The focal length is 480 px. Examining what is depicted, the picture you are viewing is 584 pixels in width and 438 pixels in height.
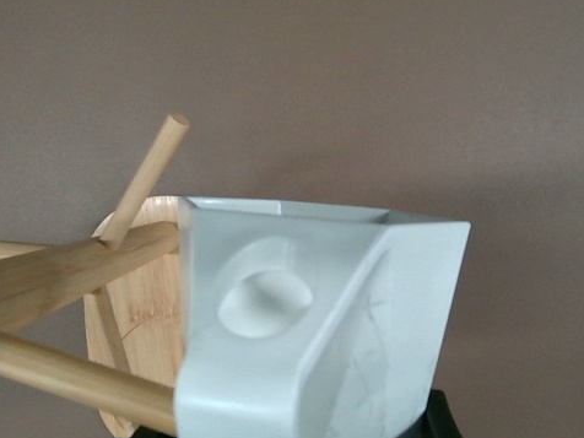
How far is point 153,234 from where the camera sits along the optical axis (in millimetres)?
324

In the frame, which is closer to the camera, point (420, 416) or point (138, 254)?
point (420, 416)

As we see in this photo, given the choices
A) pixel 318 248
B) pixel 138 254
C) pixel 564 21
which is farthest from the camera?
pixel 564 21

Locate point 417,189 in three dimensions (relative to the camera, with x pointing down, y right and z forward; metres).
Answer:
(-0.024, 0.102, 0.379)

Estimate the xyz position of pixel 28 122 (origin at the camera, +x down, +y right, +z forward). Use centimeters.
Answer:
(-7.2, -19.6, 37.6)

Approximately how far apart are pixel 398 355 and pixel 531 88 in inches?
13.03

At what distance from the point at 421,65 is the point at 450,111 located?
42mm

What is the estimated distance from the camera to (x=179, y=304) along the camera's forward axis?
37.7 cm

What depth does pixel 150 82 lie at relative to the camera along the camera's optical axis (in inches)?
14.73

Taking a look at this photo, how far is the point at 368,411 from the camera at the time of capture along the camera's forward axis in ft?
0.40

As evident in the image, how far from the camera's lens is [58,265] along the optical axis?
0.18 metres

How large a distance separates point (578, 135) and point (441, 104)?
0.12 meters

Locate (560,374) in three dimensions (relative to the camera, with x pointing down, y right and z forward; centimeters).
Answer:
(13.6, 23.4, 38.8)

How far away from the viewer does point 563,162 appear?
14.84 inches

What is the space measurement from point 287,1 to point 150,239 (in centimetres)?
20.7

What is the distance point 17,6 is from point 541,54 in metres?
0.40

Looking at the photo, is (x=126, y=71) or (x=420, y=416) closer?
(x=420, y=416)

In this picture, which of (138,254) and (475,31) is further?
(475,31)

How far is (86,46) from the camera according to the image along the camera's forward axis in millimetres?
373

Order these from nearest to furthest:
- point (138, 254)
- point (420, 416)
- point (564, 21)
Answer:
point (420, 416) → point (138, 254) → point (564, 21)

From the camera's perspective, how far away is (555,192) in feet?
1.24

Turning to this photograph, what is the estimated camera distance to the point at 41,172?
0.38m

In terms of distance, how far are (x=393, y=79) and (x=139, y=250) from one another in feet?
0.76
